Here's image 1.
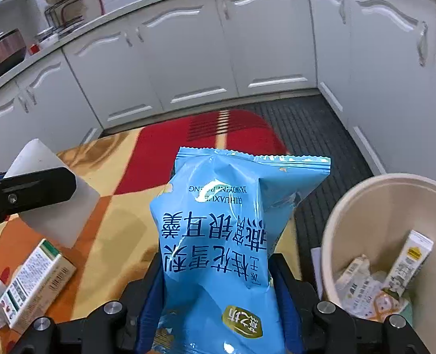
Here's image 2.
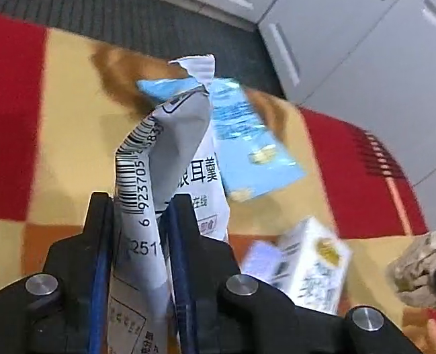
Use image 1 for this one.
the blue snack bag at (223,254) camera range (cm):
10.0
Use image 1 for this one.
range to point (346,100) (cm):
92.0
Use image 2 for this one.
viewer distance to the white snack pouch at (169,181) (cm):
10.4
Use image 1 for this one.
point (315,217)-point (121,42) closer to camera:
point (315,217)
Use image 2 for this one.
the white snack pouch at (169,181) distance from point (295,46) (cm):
138.1
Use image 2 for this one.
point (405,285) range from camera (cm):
23.6
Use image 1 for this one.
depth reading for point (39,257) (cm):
20.5
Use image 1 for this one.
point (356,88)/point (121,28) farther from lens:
point (121,28)
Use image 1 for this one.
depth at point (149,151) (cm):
33.9
